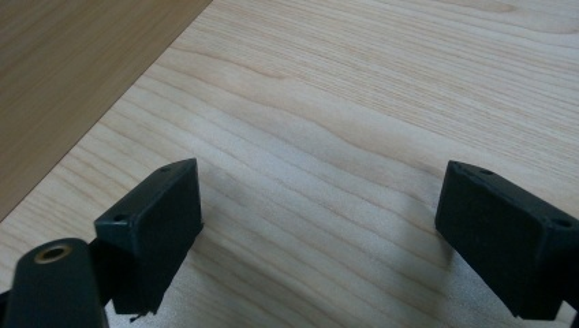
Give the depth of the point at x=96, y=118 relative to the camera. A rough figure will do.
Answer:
approximately 137 millimeters
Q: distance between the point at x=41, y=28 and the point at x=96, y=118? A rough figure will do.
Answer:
approximately 40 millimeters
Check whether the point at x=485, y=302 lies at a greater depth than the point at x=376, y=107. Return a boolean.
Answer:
false
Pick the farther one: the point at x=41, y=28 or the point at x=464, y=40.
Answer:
the point at x=464, y=40
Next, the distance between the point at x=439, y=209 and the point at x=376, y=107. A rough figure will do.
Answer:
approximately 54 millimeters
